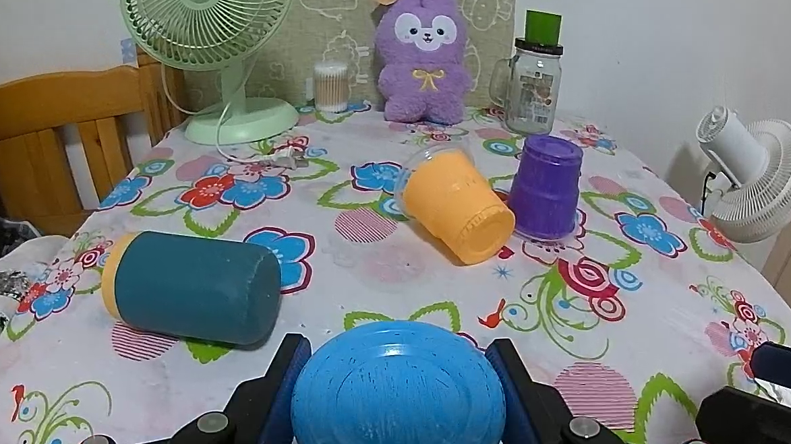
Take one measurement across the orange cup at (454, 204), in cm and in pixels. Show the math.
Real size ≈ 6.2 cm
Opposite edges: (423, 229), (487, 180)
Apparent size = √((487 − 423)² + (229 − 180)²) = 81 px
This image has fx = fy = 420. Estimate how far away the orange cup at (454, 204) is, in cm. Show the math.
Depth = focal length × real size / apparent size = 420 × 6.2 / 81 = 32.1 cm
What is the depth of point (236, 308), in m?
0.216
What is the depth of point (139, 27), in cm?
38.8
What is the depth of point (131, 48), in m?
0.566
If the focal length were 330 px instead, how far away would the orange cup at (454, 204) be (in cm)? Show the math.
Depth = focal length × real size / apparent size = 330 × 6.2 / 81 = 25.3 cm
